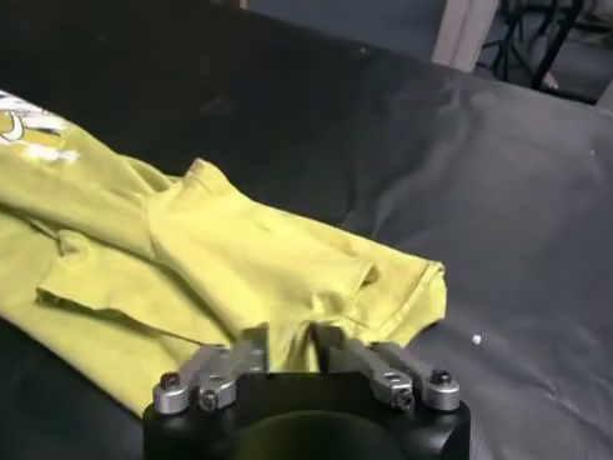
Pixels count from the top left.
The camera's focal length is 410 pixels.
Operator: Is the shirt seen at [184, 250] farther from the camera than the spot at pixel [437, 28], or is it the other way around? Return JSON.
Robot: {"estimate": "spot at pixel [437, 28]"}
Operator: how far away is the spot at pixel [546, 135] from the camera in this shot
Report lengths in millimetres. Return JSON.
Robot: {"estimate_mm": 454}
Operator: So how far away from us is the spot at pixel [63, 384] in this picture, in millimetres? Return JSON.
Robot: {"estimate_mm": 231}
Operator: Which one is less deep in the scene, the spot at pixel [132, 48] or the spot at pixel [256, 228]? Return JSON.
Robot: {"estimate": "spot at pixel [256, 228]"}
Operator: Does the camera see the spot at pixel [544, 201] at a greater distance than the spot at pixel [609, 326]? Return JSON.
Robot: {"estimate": true}
